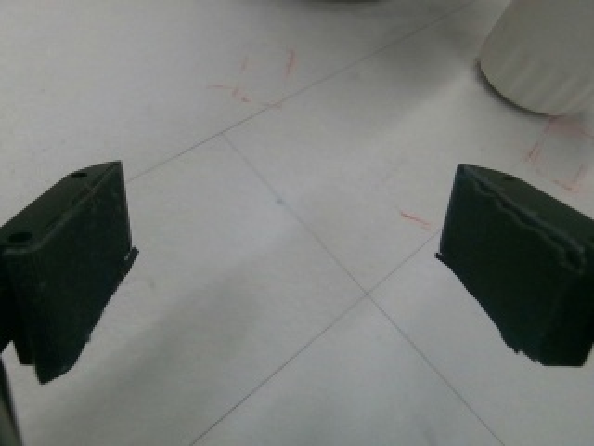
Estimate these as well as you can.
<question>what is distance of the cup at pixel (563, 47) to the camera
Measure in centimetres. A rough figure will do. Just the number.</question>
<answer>19</answer>
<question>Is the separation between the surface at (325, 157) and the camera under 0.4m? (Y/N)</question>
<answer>Y.</answer>
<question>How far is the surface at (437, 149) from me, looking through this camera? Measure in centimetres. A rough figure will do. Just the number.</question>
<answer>20</answer>
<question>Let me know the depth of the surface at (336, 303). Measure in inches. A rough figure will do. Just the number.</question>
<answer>6</answer>
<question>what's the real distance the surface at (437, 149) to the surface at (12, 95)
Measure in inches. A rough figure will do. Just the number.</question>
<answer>8</answer>
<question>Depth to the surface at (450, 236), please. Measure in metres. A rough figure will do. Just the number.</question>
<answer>0.10</answer>
